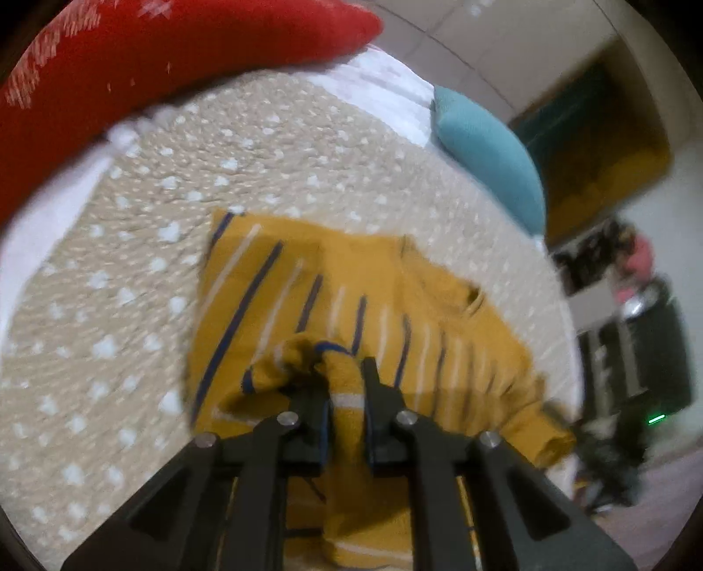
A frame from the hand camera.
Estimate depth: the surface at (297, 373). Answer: Roughly 11.1 cm from the viewpoint.
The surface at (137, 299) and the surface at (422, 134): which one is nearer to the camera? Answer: Looks like the surface at (137, 299).
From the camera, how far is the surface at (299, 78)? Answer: Estimated at 31.8 cm.
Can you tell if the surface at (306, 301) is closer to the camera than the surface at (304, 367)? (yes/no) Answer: No.
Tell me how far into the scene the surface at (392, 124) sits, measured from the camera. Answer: Maybe 45.2 cm.
